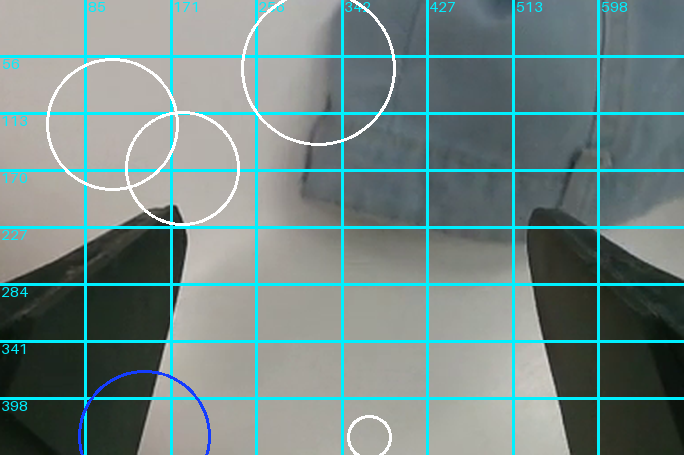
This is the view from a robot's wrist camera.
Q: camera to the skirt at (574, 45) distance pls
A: around 315 mm
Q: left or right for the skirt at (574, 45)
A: right
